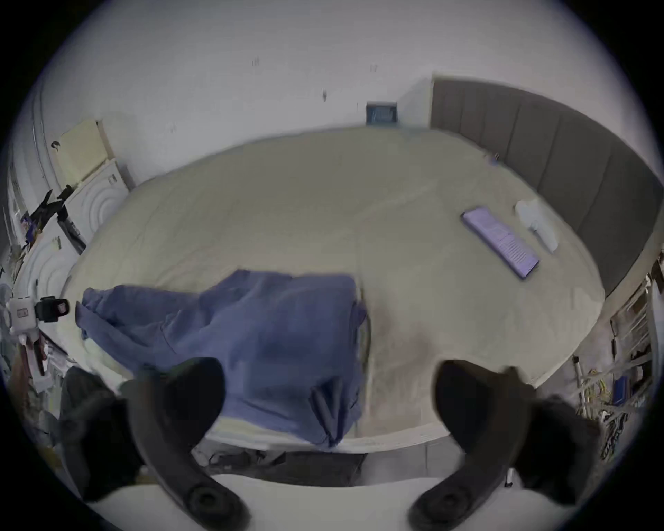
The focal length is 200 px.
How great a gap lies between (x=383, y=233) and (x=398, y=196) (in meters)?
0.13

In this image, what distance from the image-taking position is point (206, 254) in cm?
30.1

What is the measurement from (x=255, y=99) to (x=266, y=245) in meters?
1.03

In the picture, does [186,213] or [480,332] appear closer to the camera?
[480,332]

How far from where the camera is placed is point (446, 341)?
0.603ft

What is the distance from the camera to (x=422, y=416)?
137 mm

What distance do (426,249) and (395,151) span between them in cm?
50.6

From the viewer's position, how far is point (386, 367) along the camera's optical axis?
174 mm

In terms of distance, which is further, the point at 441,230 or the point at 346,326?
the point at 441,230

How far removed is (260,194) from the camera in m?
0.43

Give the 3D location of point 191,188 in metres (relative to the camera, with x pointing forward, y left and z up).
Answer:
(0.577, 0.525, 0.288)

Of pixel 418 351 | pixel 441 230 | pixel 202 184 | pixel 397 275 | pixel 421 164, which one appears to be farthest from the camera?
pixel 202 184

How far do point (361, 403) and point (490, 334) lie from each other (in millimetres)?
172

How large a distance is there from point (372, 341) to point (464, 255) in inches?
8.02

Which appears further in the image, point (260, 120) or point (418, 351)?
point (260, 120)

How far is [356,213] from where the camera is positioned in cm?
34.5

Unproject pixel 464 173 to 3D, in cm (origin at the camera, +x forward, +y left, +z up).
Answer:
(44.0, -38.0, 26.5)

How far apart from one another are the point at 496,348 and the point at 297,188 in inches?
18.78

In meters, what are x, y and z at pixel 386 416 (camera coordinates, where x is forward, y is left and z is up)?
(0.142, -0.050, -0.138)

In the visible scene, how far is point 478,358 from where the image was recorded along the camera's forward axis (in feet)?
0.54

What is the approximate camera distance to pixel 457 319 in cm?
19.9

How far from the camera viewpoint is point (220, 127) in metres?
0.83

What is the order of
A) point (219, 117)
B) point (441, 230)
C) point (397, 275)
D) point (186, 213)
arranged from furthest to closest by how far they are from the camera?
1. point (219, 117)
2. point (186, 213)
3. point (441, 230)
4. point (397, 275)
